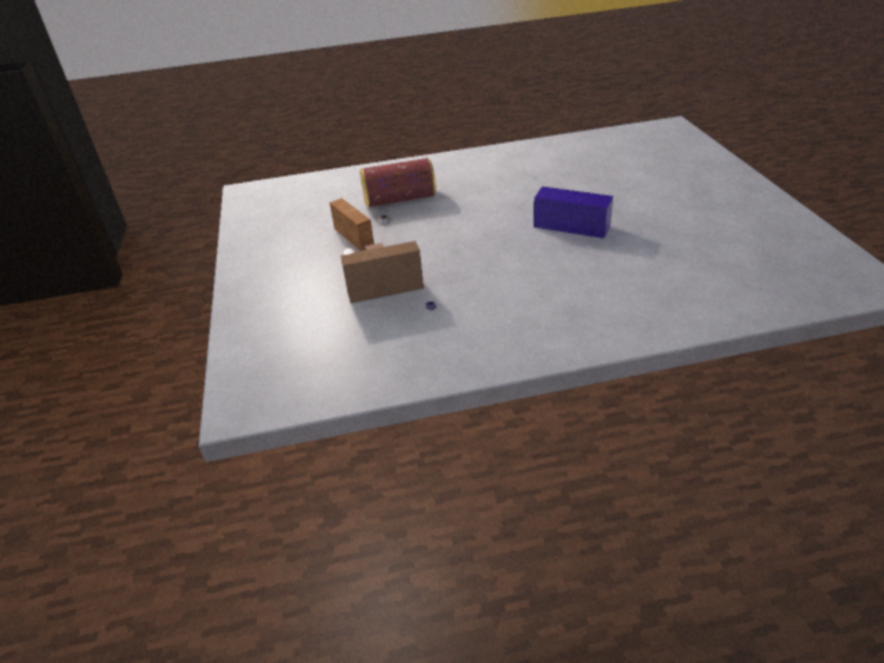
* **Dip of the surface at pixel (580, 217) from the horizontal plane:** 90°
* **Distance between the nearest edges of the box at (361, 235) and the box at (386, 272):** 99 mm
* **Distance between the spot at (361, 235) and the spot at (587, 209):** 344 mm
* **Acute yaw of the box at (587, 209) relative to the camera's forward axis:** 63°
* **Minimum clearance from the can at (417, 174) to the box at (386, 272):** 215 mm
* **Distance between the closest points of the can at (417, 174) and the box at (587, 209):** 182 mm
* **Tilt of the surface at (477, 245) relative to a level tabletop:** 0°
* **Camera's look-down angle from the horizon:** 39°
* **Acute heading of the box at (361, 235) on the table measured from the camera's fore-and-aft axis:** 31°
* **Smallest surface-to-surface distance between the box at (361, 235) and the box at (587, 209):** 251 mm
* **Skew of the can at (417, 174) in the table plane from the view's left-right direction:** 13°
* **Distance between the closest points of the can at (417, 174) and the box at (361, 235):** 46 mm
